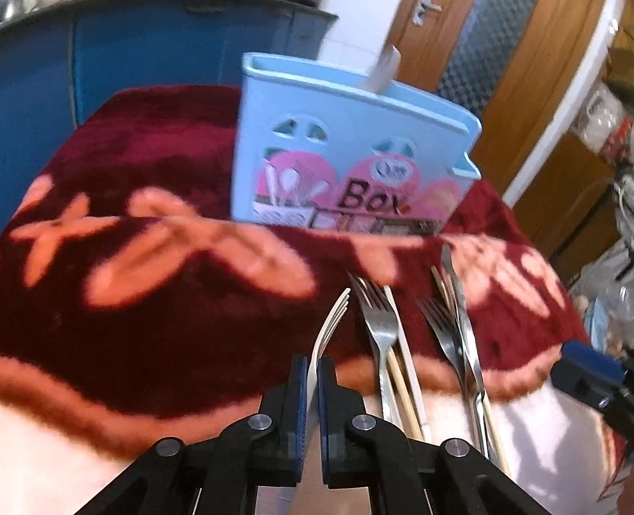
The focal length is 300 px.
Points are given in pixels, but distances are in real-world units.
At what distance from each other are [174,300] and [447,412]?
0.536ft

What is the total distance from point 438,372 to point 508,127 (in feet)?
4.845

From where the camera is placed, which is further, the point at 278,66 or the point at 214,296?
the point at 278,66

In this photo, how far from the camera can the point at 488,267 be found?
9.51 inches

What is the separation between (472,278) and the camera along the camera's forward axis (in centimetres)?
22.4

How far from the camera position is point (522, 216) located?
3.772 ft

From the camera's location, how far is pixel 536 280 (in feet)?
0.846

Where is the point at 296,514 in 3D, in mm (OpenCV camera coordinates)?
(-8, 107, 90)

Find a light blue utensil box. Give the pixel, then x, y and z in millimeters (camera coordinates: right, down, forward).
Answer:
(351, 160), at (21, -61, 178)

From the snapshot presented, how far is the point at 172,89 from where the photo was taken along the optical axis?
1.203 ft

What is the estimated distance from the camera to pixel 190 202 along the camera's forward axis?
223 mm

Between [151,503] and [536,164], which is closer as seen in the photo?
[151,503]

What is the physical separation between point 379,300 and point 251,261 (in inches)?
3.13

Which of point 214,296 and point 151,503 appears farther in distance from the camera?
point 214,296

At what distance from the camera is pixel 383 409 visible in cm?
12.9

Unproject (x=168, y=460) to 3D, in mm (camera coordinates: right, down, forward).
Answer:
(-38, 51, 55)

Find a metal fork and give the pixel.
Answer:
(328, 333)

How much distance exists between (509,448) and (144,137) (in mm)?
403

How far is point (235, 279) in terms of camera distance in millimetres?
163
